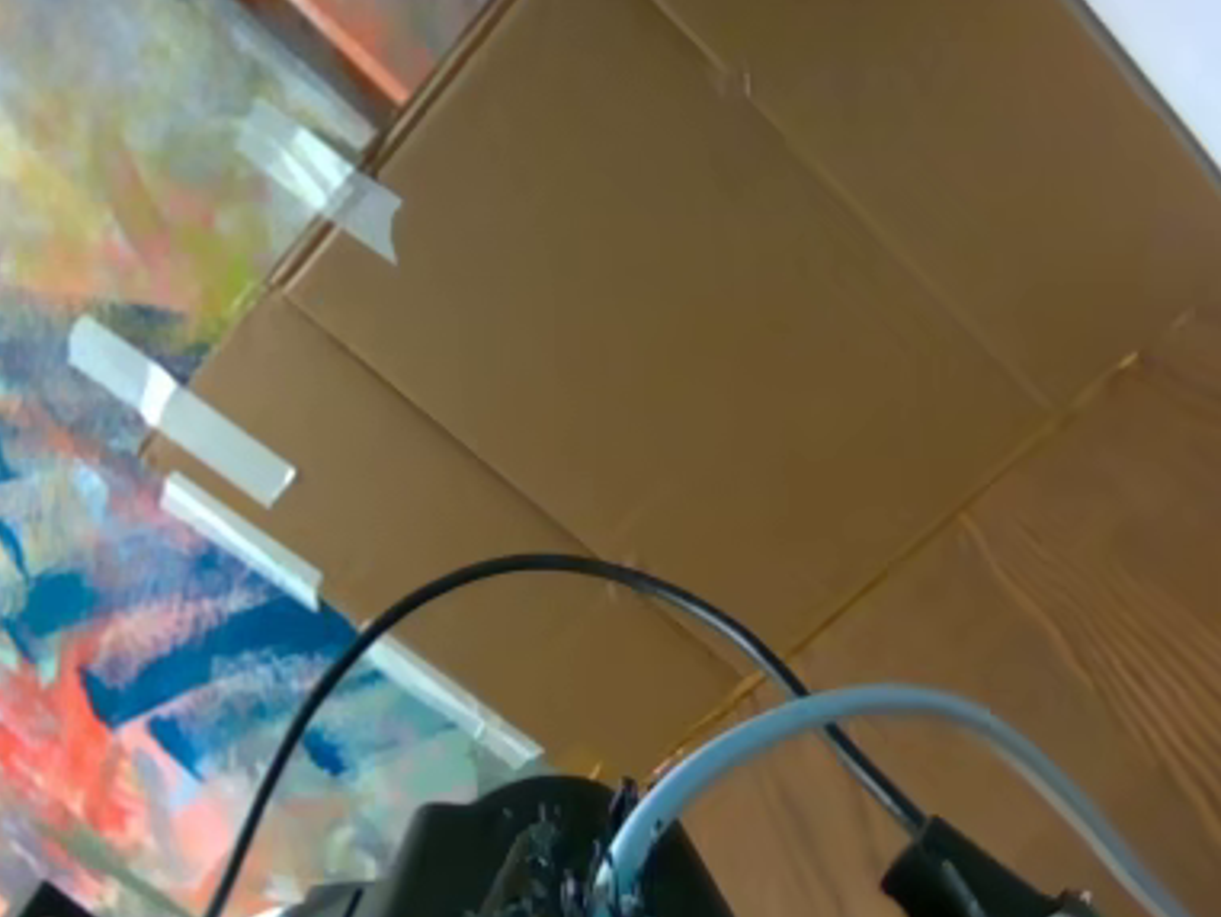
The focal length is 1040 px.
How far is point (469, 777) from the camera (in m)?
1.100
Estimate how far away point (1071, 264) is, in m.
0.874
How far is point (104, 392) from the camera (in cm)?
93.5
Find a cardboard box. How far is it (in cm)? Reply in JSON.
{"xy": [818, 213], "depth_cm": 86.4}
